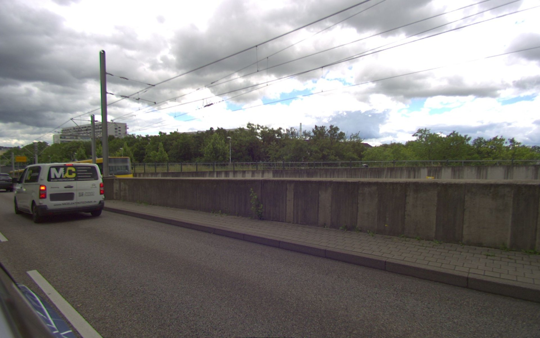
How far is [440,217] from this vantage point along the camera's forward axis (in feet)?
15.8

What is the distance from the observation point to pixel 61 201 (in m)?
7.84

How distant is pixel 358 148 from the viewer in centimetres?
6493

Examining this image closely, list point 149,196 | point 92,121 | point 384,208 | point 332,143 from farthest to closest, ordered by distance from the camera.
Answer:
point 332,143, point 92,121, point 149,196, point 384,208

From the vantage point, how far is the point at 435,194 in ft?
16.0

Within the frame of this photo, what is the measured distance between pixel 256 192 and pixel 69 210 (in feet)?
17.5

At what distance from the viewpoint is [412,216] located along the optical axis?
5089mm

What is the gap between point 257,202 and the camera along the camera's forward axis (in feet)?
24.4

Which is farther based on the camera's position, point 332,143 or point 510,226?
point 332,143

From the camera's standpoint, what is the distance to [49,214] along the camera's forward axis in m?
7.63

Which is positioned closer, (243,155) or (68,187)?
(68,187)

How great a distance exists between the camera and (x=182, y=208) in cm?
972

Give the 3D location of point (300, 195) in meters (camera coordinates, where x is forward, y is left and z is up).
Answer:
(6.58, -0.81, -0.61)

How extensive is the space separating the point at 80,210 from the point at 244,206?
475cm

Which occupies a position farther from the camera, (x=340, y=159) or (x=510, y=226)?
(x=340, y=159)

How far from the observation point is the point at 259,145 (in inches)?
2639

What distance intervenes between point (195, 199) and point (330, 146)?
2010 inches

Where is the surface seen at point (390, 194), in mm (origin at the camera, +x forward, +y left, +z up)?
(5311, -2359, -485)

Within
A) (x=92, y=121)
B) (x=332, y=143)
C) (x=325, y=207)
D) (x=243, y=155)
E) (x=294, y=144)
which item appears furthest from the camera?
(x=243, y=155)

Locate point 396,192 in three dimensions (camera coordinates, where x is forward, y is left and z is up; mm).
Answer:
(5262, -2452, -452)

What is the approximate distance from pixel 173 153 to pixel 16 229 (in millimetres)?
69666

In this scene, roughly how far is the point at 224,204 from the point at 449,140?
112 ft

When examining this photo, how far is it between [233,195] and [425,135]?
3528 centimetres
